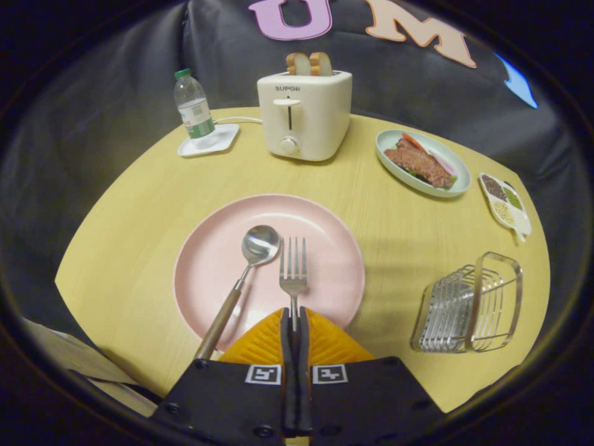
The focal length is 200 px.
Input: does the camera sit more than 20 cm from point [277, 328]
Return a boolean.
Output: False
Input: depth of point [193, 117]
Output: 31.8 cm
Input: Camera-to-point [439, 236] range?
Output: 24.2 cm
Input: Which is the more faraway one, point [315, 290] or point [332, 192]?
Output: Point [332, 192]
